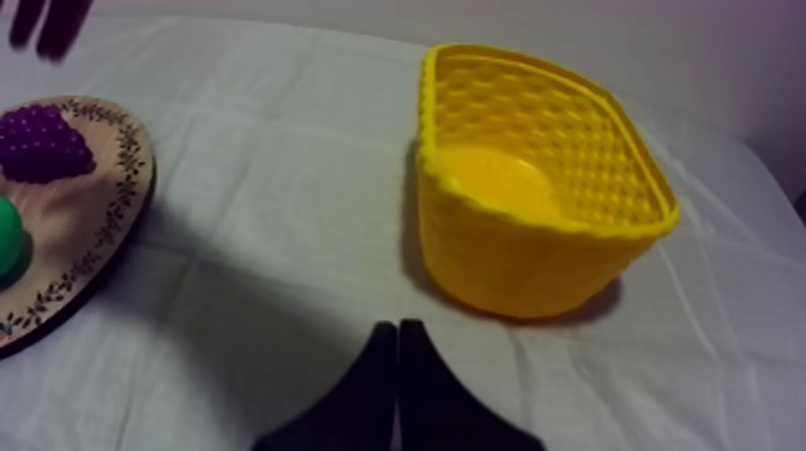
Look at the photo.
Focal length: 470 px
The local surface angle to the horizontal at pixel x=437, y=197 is 78 deg.
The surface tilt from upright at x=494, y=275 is 7 deg.
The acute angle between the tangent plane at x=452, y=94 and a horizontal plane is 84 deg.
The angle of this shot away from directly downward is 44 deg.
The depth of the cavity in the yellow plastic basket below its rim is 10.2 centimeters.
